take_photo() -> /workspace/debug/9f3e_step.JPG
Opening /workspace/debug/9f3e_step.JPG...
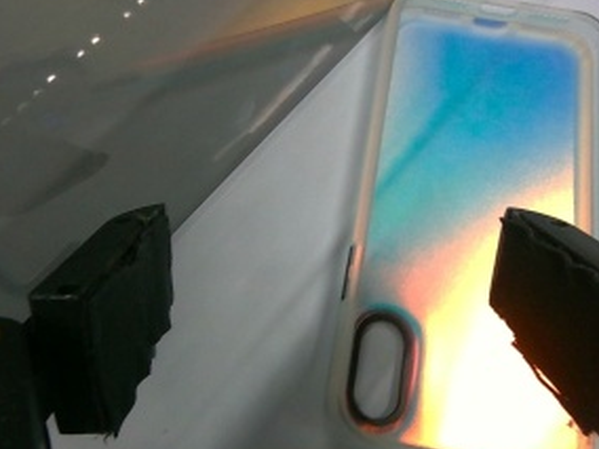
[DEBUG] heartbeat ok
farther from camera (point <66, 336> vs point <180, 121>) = Point <180, 121>.
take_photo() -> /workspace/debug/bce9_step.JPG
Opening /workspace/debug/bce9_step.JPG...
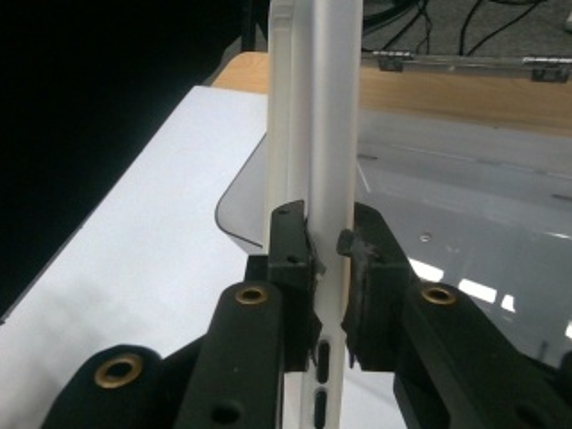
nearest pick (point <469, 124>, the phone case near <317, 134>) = The phone case near <317, 134>.
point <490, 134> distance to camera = 13 inches.
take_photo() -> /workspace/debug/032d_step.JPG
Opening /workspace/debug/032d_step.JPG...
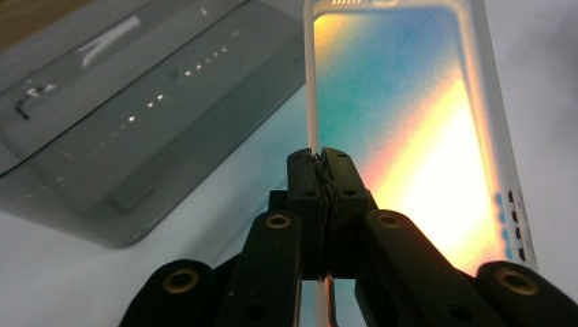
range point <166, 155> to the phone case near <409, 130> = 6 inches.
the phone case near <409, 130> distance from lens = 6 inches.
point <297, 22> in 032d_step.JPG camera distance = 10 inches.
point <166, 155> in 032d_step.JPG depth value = 8 inches.
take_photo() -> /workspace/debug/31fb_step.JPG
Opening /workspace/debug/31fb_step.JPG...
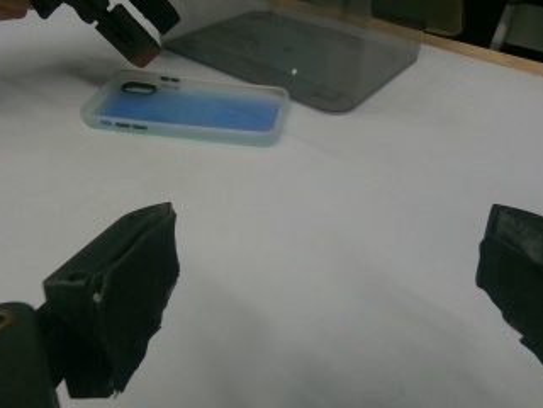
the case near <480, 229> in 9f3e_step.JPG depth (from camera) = 6 inches.
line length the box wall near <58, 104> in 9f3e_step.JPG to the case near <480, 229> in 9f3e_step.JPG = 6 inches.
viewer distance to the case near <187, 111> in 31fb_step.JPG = 12 inches.
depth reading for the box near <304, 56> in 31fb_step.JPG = 11 inches.
